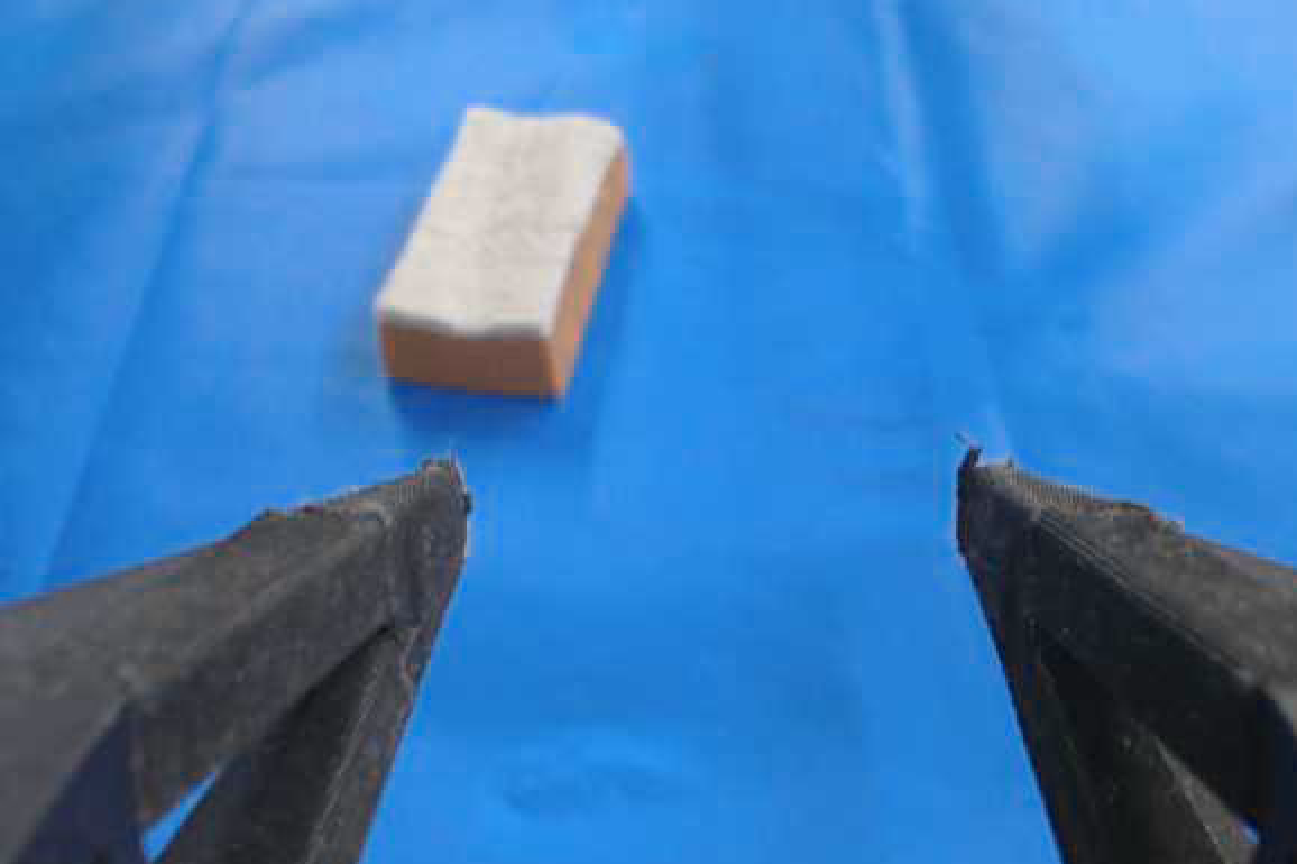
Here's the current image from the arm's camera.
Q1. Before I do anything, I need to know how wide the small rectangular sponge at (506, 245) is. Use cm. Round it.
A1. 6

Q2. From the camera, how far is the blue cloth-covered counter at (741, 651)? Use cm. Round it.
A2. 37

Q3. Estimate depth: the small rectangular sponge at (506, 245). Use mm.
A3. 449

